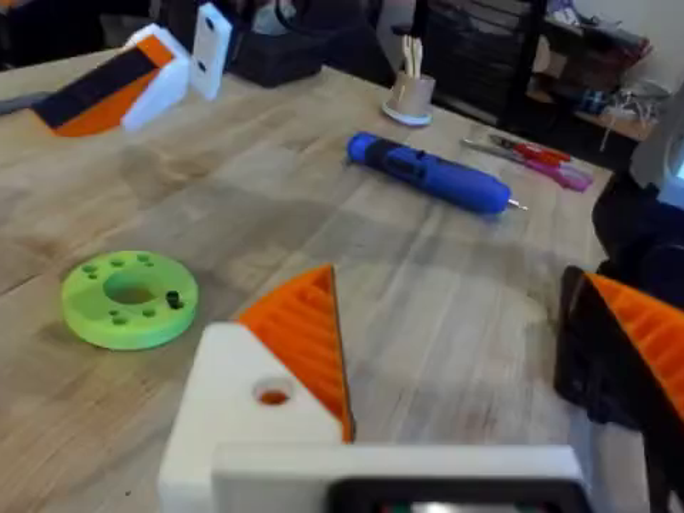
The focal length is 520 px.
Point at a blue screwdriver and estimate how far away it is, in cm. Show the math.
Location: (451, 180)
Edges: (430, 194), (444, 160)
Span in the image = √((444 - 430)² + (194 - 160)²) = 37 px
Real span ≈ 4.3 cm
Distance from the camera = focal length × real span / span in the image = 520 × 4.3 / 37 = 60.4 cm
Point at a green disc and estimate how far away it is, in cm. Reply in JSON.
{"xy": [131, 292], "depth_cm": 37.7}
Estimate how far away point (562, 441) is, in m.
0.369
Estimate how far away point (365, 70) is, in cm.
176.9
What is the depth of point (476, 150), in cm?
79.1
